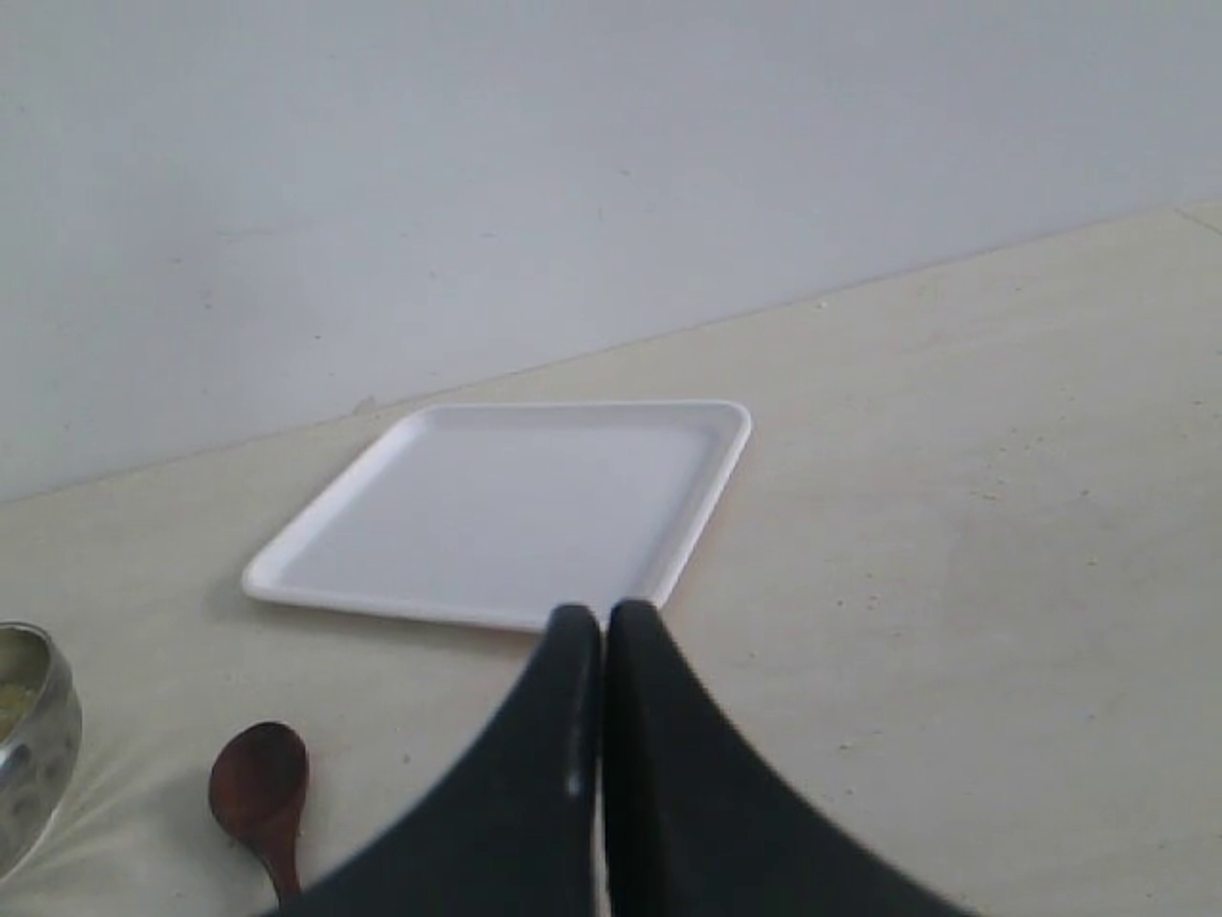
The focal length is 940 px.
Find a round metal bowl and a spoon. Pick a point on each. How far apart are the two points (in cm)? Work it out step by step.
Round metal bowl: at (41, 746), depth ≈ 39.5 cm
Spoon: at (260, 772), depth ≈ 39.2 cm
Gap across the image ≈ 9.3 cm
Depth gap = 39.5 − 39.2 = 0.3 cm
Distance = √(gap across the image² + depth gap²) = √(9.3² + 0.3²) = 9.3 cm
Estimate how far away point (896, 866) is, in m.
0.301
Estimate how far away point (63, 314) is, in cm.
67.3
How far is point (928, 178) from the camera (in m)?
0.642
